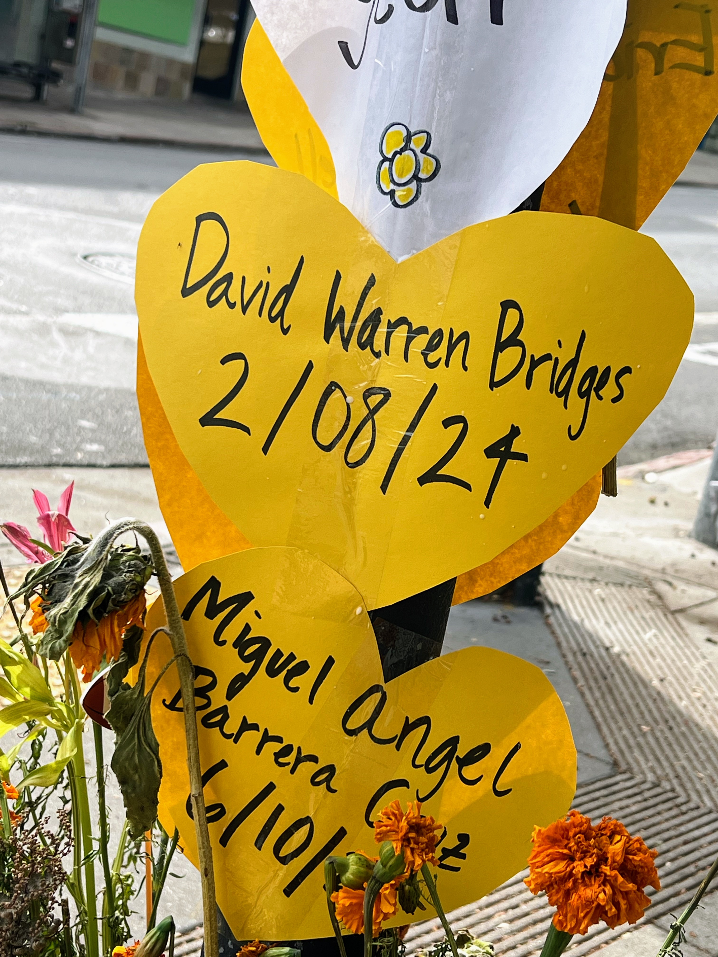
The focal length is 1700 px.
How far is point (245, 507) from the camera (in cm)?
85.2
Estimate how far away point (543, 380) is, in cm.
81.7
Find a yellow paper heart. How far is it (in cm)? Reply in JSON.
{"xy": [396, 369], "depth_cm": 83.2}
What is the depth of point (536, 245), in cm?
80.6
